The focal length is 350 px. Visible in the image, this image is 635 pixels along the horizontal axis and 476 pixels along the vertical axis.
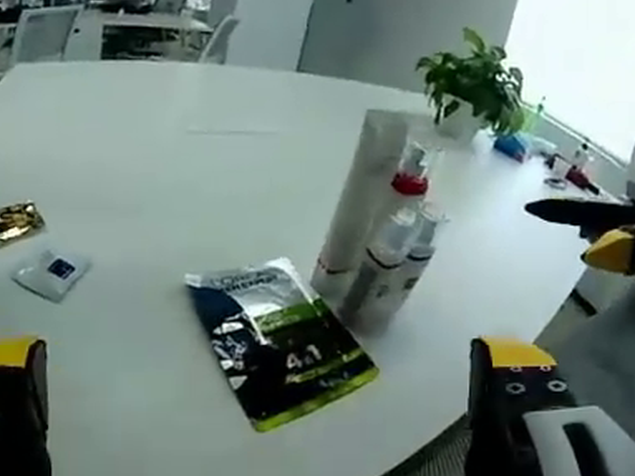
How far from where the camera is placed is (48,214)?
0.309 metres

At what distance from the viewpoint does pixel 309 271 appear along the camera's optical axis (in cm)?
37.4

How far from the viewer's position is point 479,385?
0.088m

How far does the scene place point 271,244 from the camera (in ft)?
1.285

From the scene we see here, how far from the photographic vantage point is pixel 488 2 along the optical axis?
2067 mm

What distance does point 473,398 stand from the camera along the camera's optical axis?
90 millimetres

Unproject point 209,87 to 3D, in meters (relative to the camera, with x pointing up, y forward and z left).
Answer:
(0.390, 0.818, 0.275)

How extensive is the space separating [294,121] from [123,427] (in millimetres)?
687

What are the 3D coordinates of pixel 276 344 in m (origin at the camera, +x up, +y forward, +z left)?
(-0.090, 0.284, 0.032)

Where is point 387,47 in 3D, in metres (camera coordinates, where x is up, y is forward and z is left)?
(1.765, 2.941, -0.724)

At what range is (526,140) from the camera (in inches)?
44.29

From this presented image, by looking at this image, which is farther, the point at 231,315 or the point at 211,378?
the point at 231,315

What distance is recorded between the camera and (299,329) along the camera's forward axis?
0.303 m

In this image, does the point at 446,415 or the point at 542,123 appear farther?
the point at 542,123

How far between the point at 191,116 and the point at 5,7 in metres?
2.307

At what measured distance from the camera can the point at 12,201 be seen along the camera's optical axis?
297mm

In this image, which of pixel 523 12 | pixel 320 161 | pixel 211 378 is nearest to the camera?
pixel 211 378

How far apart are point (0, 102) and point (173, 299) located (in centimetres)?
64.9

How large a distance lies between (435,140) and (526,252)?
0.521m

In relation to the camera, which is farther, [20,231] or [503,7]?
[503,7]

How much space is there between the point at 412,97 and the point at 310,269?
1369 mm

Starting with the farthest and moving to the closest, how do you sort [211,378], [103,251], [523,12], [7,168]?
[523,12], [7,168], [103,251], [211,378]

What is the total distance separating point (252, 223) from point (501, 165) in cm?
91.4
